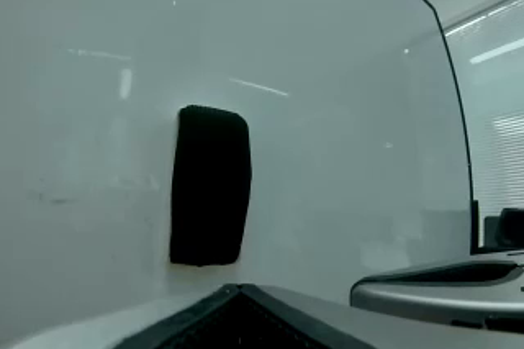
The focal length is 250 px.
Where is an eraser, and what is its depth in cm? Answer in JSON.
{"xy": [212, 184], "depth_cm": 17.9}
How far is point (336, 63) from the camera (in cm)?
27.8
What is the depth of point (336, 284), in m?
0.233
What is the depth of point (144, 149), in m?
0.172
